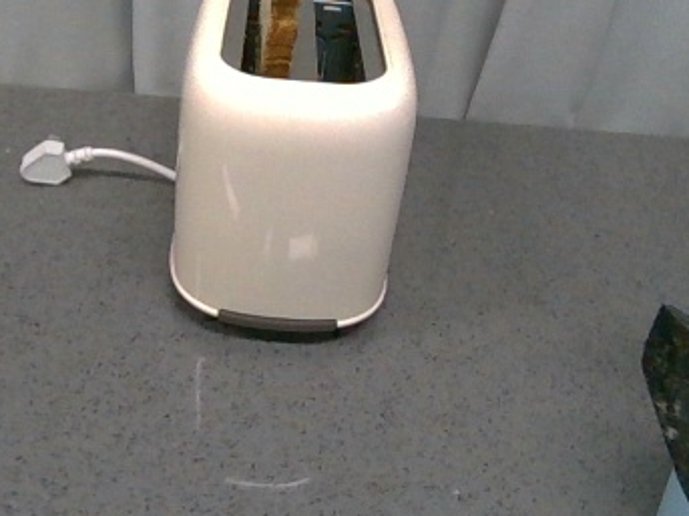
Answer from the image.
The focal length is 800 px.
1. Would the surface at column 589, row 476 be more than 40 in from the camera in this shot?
Nope.
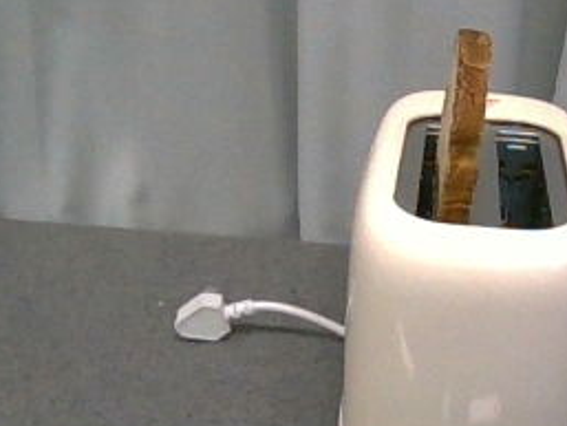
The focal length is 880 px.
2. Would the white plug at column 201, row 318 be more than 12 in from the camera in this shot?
Yep.
